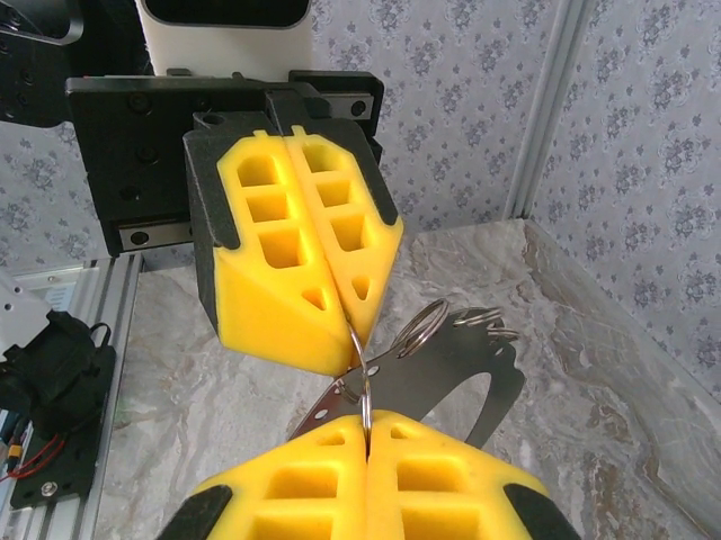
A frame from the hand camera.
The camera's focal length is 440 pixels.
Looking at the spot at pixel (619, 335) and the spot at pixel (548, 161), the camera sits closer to the spot at pixel (619, 335).
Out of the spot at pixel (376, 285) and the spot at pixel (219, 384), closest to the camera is the spot at pixel (376, 285).
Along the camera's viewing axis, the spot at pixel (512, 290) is 703 mm out.
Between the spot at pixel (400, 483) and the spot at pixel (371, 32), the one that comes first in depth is the spot at pixel (400, 483).
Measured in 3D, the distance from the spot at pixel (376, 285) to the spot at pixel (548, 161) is 819 mm.
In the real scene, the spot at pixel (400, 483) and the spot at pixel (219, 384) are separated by 528 mm, point to point.
